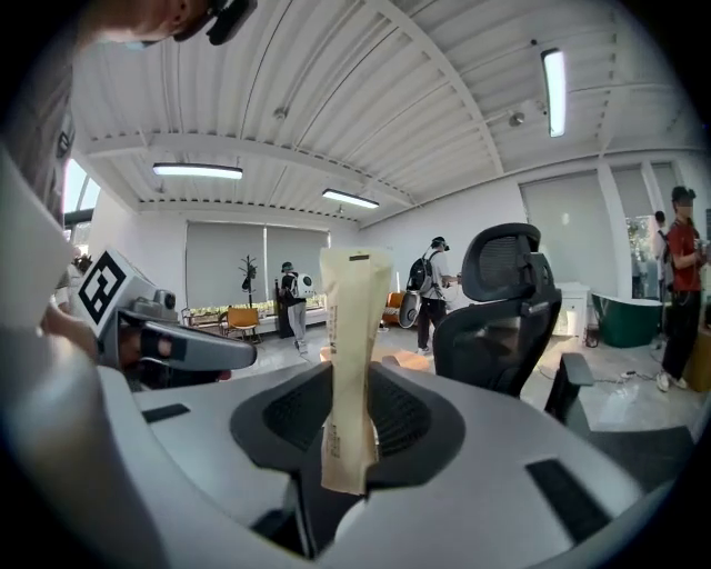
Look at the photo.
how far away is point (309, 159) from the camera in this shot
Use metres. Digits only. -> 2.00
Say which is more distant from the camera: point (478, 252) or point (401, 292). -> point (401, 292)
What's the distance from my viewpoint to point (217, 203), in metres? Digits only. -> 2.76
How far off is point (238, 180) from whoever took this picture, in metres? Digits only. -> 2.25
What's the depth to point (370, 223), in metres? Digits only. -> 4.54
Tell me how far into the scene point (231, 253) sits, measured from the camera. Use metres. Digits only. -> 3.19
